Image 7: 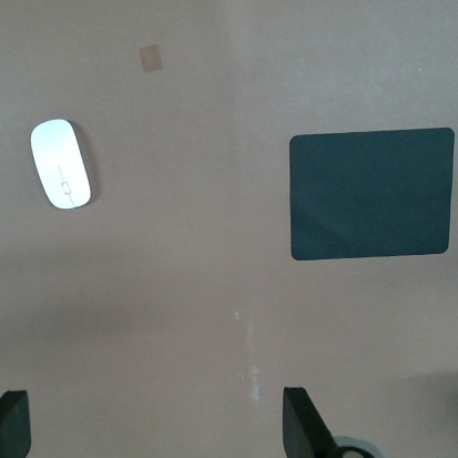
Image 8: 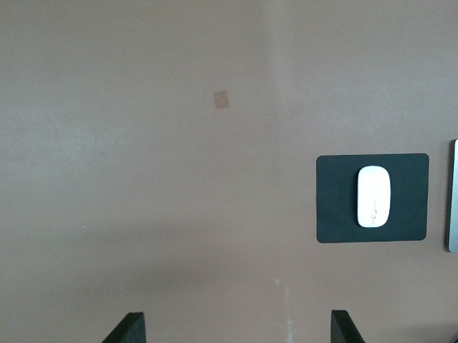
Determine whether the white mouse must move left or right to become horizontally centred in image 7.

right

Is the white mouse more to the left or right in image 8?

right

